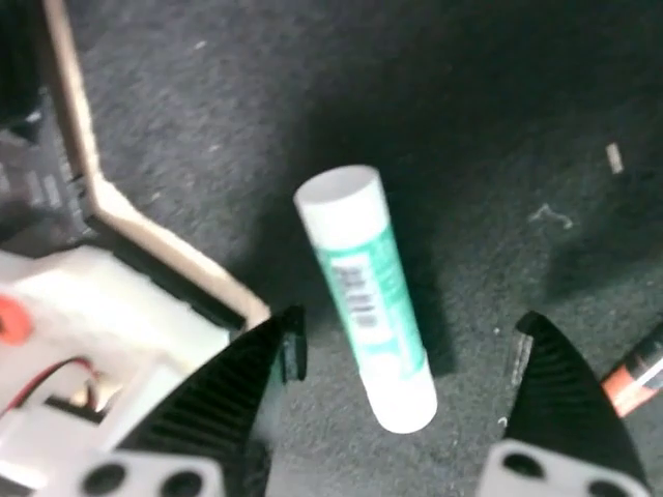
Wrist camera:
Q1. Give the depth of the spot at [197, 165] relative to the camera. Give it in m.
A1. 0.125 m.

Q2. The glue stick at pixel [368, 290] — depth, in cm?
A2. 11.8 cm.

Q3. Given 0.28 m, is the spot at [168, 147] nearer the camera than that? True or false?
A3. True.

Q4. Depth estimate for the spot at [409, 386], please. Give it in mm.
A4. 138 mm.

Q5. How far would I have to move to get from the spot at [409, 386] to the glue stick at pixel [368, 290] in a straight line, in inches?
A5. 1.5 in.

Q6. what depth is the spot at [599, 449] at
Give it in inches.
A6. 3.2 in.

